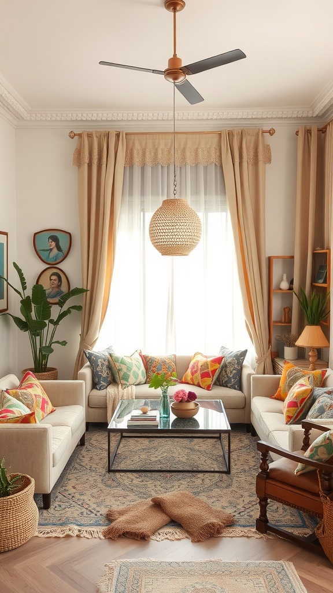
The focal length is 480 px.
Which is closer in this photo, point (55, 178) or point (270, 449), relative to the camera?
point (270, 449)

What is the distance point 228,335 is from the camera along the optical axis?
17.9 ft

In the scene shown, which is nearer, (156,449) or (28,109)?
(156,449)

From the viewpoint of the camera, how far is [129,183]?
5469 mm

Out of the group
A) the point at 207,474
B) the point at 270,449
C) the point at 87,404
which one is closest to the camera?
the point at 270,449

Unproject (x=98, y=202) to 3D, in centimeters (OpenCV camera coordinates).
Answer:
(-77, -105, 538)

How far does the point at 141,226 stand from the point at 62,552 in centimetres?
358

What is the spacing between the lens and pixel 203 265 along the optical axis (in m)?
5.43

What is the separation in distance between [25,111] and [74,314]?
2.28m

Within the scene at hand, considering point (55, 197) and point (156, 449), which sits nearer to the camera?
point (156, 449)

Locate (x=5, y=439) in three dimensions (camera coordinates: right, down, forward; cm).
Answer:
(-106, 94, 314)

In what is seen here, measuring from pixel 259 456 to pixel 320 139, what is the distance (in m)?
3.45

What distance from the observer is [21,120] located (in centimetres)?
537

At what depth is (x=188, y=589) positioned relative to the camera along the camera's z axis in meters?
2.38

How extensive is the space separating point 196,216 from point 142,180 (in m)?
1.71

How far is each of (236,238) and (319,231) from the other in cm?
96

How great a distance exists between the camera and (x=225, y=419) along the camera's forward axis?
12.7ft

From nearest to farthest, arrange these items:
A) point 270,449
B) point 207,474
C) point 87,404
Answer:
point 270,449
point 207,474
point 87,404

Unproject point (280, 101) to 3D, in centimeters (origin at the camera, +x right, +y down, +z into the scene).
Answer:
(119, -203, 495)

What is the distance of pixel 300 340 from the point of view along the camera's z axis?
15.2 ft

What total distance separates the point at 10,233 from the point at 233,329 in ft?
9.00

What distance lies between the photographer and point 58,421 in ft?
12.6

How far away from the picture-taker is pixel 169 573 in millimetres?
2520
